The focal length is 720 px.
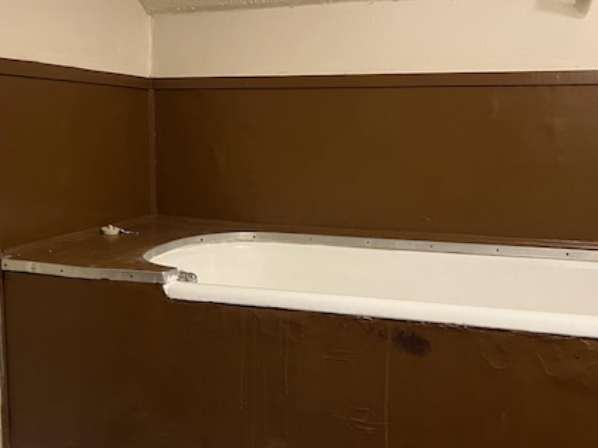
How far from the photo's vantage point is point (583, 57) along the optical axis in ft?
7.06

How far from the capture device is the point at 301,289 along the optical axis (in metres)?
2.31

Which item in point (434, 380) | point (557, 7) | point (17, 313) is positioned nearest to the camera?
point (434, 380)

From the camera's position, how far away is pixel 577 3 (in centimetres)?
214

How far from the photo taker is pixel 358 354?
1.52 meters

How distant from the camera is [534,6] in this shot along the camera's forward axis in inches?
85.3

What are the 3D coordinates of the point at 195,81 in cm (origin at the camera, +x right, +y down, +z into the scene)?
(-36, -49, 248)

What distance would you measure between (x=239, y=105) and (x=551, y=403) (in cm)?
144

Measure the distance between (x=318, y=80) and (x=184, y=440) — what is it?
124 centimetres

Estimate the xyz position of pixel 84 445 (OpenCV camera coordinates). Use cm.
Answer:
(-53, 55, 174)

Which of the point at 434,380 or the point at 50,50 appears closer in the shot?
the point at 434,380

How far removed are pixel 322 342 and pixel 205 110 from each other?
1.20 meters

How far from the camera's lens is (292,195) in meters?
2.41

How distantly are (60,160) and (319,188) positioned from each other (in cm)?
83

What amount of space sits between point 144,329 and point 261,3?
48.4 inches

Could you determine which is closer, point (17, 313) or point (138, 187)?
point (17, 313)

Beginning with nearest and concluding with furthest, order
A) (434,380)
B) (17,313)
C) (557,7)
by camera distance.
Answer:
(434,380) < (17,313) < (557,7)

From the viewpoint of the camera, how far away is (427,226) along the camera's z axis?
2303 mm

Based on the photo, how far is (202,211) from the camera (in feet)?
8.26

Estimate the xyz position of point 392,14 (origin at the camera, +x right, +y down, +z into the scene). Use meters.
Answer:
(0.29, -0.65, 2.28)

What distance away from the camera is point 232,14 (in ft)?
7.97

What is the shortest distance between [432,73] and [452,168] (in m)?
0.30

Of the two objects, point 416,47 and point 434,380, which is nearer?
point 434,380
